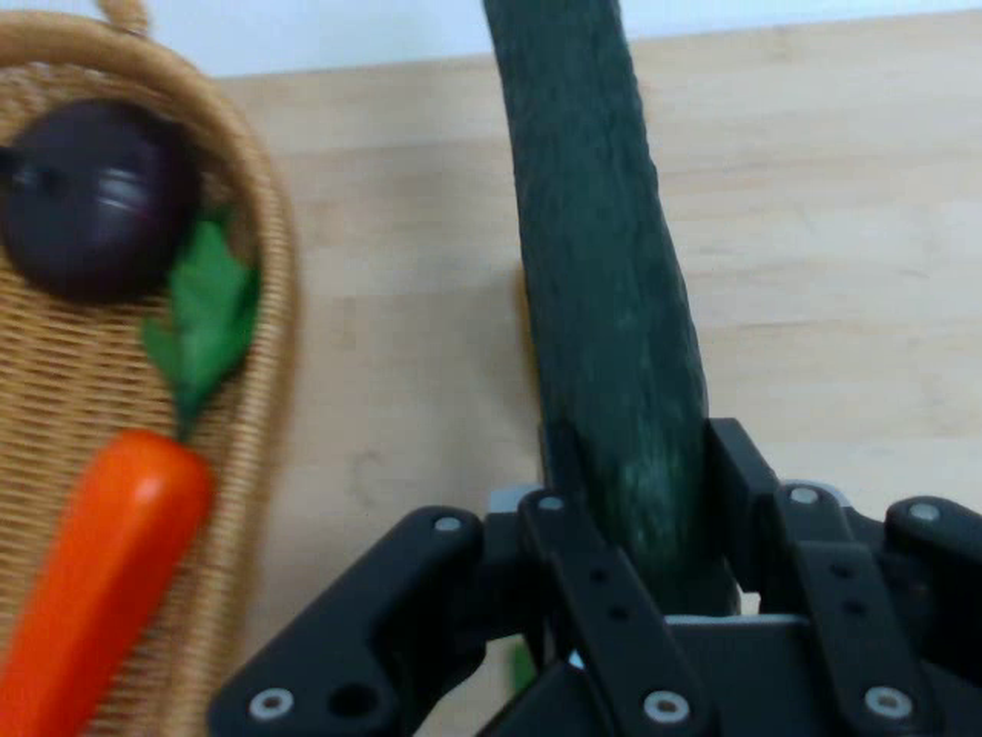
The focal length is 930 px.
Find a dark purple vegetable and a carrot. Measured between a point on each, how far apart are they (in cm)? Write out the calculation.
Dark purple vegetable: pixel (97, 195), depth ≈ 34.4 cm
Carrot: pixel (94, 567), depth ≈ 31.3 cm
Difference across the image ≈ 13.1 cm
Depth difference = 34.4 - 31.3 = 3.1 cm
Distance = √(difference across the image² + depth difference²) = √(13.1² + 3.1²) = 13.5 cm
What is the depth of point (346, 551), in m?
0.35
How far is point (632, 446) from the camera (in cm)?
17.8
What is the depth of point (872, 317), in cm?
36.4
